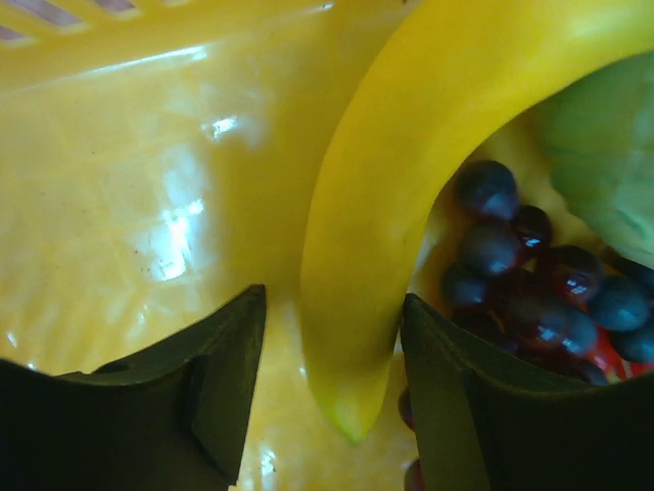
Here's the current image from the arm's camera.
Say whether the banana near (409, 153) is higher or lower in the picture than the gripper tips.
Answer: higher
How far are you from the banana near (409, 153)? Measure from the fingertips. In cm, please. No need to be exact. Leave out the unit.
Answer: 7
